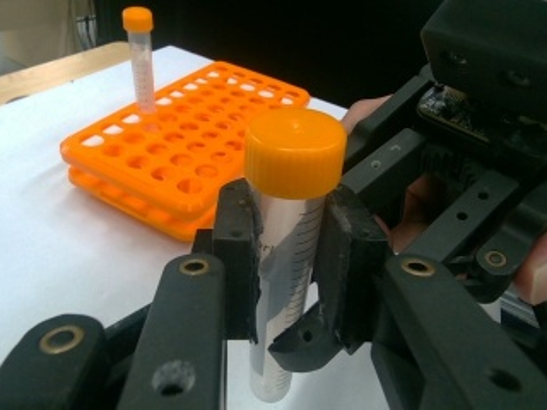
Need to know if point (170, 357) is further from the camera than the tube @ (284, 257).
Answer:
Nope
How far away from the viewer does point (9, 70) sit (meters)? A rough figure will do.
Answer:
About 1.75 meters
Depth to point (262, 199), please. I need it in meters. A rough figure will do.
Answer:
About 0.09 meters
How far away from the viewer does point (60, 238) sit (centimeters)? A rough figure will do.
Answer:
About 26 centimeters
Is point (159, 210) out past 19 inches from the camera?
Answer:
Nope
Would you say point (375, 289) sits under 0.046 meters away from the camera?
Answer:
Nope
